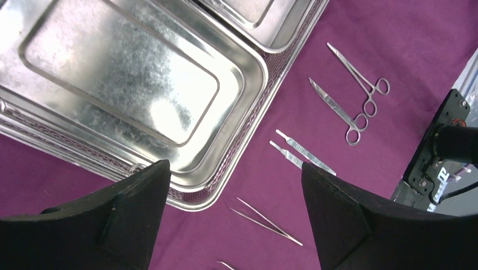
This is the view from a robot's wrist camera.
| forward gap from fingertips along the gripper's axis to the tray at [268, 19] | 22 centimeters |
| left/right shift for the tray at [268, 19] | right: 4 centimeters |
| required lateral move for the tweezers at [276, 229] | right |
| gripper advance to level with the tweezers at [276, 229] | 4 centimeters |
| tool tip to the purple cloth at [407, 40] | 41 centimeters |
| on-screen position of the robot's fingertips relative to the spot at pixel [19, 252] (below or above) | above |
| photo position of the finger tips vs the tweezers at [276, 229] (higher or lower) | higher |
